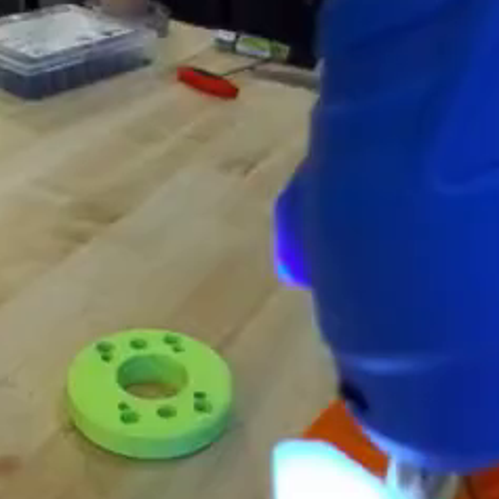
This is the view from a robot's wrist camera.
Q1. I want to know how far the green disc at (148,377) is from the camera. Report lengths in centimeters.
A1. That's 42.7 cm.

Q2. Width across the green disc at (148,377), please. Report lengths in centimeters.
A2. Roughly 8.4 cm.

